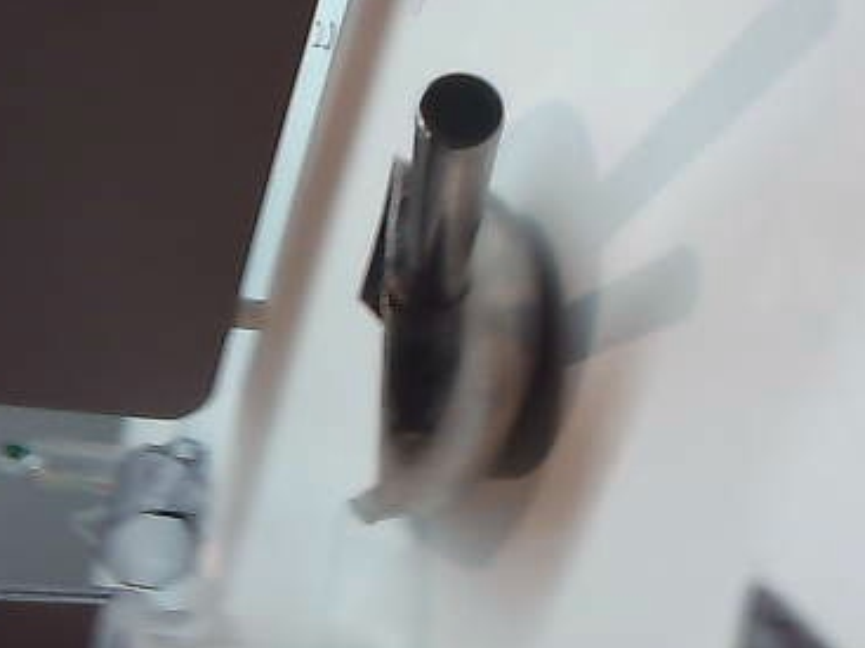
Along where the gripper points, the separation between its tips and the scoop at <456, 302> is eighteen centimetres.
The horizontal offset in the image from the tool tip to the scoop at <456, 302> is two centimetres right.
